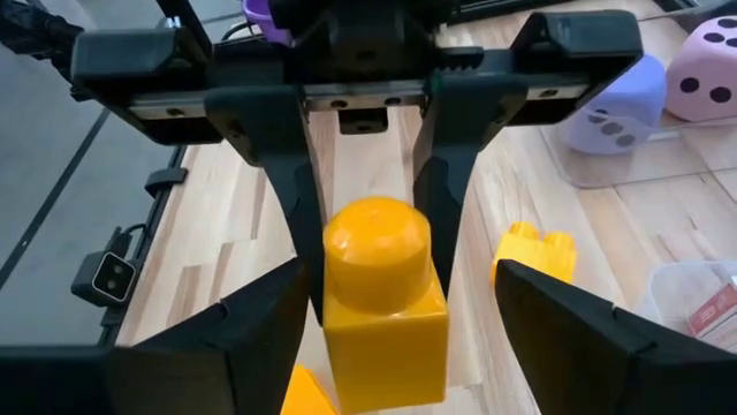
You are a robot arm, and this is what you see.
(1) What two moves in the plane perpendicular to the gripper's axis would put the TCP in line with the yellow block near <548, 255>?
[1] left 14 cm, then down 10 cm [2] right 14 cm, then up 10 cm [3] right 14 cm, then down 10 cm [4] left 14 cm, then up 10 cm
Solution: 3
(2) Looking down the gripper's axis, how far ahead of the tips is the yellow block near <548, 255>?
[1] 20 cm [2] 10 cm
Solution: 1
